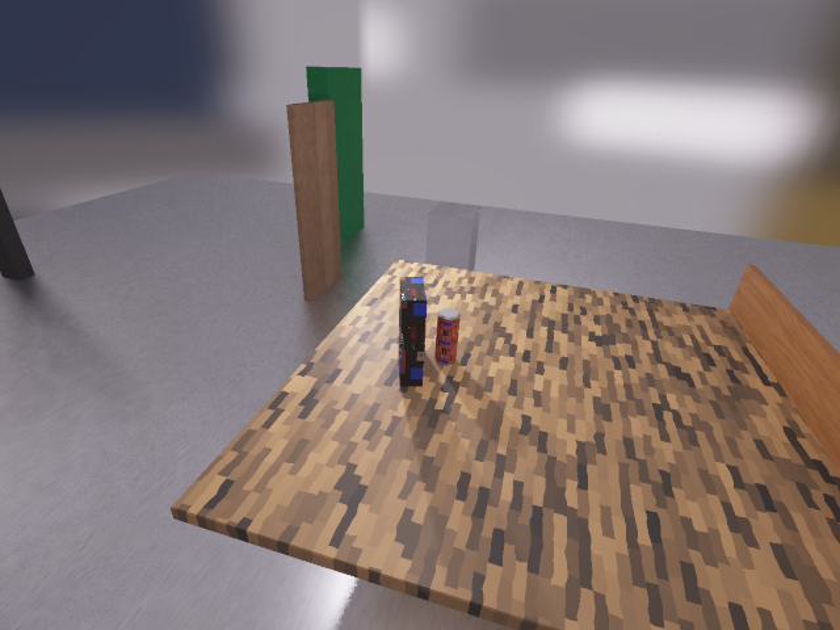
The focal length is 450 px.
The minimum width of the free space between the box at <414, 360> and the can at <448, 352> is 3.8 centimetres.
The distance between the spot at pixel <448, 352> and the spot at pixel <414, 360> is 12.2 centimetres.
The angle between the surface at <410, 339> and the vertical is 0°.
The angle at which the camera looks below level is 29°.
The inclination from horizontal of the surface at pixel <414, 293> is 1°.
